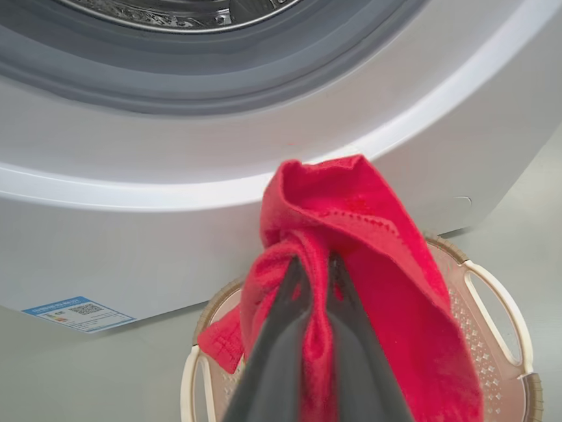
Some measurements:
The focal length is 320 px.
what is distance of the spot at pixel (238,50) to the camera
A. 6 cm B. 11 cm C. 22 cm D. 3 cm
C

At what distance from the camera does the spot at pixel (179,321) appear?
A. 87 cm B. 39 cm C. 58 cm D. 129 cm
B

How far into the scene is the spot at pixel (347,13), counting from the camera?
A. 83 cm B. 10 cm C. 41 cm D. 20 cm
D

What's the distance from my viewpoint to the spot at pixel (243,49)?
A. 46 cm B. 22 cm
B

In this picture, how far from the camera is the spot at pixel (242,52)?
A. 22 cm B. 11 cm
A

